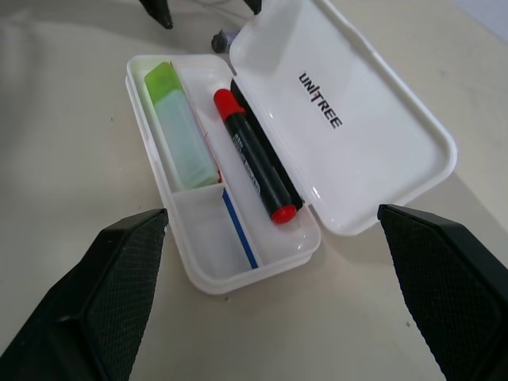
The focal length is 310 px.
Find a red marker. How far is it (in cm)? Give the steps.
Pixel: (265, 178)
Endpoints: (242, 161), (263, 150)
Apparent span = √((263 − 242)² + (161 − 150)²) = 24 px
Physical span ≈ 1.7 cm
Distance from the camera = focal length × physical span ÷ apparent span = 310 × 1.7 ÷ 24 = 22.0 cm
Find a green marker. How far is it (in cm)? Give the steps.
Pixel: (194, 164)
Endpoints: (163, 130), (197, 120)
Apparent span = √((197 − 163)² + (130 − 120)²) = 35 px
Physical span ≈ 2.5 cm
Distance from the camera = focal length × physical span ÷ apparent span = 310 × 2.5 ÷ 35 = 22.1 cm
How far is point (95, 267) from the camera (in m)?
0.06
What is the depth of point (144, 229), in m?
0.08
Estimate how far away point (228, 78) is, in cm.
27.3
